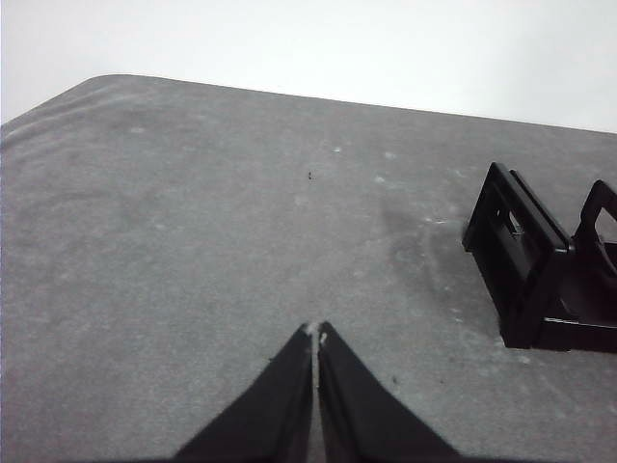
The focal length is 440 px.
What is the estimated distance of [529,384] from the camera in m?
0.27

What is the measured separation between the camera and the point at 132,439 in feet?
0.70

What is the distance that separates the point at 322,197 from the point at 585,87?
20.35 inches

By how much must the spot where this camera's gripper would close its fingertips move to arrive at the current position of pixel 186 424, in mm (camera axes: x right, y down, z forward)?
(-66, 68, 99)

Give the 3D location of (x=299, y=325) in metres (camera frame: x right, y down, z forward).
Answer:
(-0.011, 0.061, 0.287)

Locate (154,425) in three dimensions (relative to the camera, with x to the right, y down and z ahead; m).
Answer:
(-0.081, 0.097, 0.220)

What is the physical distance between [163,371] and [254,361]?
5.1cm

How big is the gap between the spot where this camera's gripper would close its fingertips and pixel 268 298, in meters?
0.18

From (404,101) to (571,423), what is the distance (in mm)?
562

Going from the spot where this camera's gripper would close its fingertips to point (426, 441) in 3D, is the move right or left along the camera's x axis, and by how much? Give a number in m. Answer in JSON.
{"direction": "right", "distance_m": 0.017}

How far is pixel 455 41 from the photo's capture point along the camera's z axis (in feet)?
2.15

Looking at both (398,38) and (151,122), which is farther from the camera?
(398,38)

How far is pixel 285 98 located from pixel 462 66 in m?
0.28

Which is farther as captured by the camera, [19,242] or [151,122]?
[151,122]

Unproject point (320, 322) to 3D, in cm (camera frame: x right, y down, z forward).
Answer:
(0.3, 6.0, 29.1)

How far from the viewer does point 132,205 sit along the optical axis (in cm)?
38.7

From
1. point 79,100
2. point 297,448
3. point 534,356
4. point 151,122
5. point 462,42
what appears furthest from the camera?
point 462,42

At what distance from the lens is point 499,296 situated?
0.32m

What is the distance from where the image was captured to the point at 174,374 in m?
0.25

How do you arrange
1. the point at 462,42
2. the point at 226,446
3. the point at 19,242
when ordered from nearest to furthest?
the point at 226,446
the point at 19,242
the point at 462,42

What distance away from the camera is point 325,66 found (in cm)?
68.5

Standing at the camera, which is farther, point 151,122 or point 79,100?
point 79,100

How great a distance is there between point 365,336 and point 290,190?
199 mm

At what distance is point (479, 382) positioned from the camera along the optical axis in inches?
10.39

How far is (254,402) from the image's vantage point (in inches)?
3.22

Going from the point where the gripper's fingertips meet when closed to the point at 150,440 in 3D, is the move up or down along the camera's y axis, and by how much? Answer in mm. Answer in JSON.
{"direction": "down", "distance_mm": 71}

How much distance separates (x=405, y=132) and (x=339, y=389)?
1.880 feet
